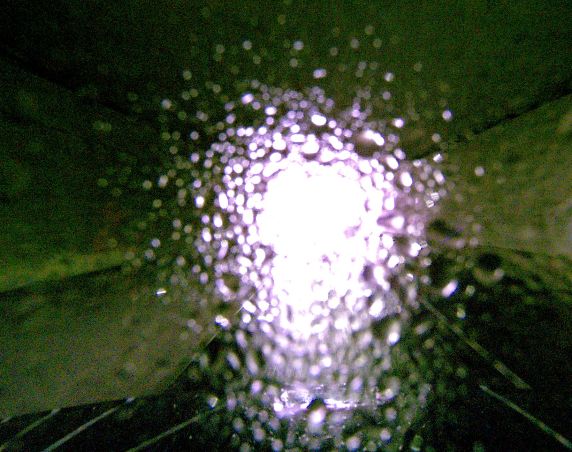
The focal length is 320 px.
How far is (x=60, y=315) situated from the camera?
19.3 ft

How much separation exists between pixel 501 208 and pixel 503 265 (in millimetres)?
4283

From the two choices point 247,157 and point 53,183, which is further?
point 247,157

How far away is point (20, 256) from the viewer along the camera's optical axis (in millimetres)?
7463

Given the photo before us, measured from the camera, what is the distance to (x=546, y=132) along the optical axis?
31.7ft

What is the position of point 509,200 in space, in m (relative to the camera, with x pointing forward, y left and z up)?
(11.78, -9.04, 1.02)

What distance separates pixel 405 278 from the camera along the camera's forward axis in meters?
8.67

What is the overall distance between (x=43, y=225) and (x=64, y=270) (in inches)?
49.8

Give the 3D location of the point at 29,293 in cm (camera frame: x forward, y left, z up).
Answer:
(751, 543, -146)

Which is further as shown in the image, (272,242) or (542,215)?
(272,242)

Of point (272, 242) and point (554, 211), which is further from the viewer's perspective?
point (272, 242)

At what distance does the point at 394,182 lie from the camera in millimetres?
32166

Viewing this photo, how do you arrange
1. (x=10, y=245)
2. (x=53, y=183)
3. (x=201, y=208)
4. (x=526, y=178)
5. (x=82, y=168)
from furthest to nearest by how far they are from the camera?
(x=201, y=208) > (x=526, y=178) > (x=82, y=168) > (x=53, y=183) > (x=10, y=245)

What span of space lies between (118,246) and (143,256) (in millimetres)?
1475

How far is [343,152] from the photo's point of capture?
2343 cm

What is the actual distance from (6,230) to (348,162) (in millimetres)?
22674

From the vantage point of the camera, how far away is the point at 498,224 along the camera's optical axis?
12.6m

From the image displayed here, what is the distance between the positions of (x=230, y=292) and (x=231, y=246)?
38.6 ft

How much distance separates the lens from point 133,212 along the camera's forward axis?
454 inches

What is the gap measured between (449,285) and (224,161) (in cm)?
1836

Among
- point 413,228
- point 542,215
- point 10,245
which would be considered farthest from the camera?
point 413,228

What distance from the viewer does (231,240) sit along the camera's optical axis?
2298cm

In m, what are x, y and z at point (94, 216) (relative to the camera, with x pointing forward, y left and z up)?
(9.68, 5.31, 0.26)
